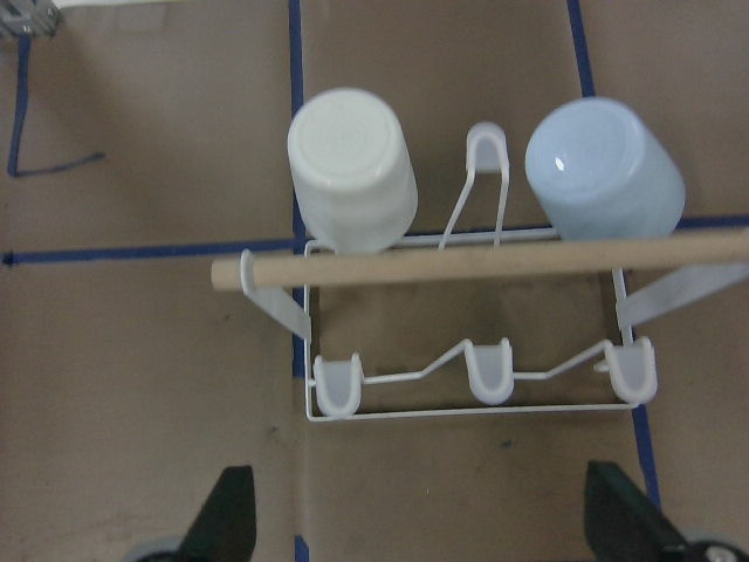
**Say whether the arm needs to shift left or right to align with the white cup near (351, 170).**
left

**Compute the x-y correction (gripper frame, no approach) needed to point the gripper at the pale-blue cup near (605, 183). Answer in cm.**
right: 10, up: 9

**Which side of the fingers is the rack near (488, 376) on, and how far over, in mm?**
right: 36

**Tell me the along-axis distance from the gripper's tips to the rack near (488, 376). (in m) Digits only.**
0.08

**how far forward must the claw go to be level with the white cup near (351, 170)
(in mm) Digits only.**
115

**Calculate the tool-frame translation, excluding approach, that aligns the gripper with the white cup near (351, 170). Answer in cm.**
left: 2, up: 10

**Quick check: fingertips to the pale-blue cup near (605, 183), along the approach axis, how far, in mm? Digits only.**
112

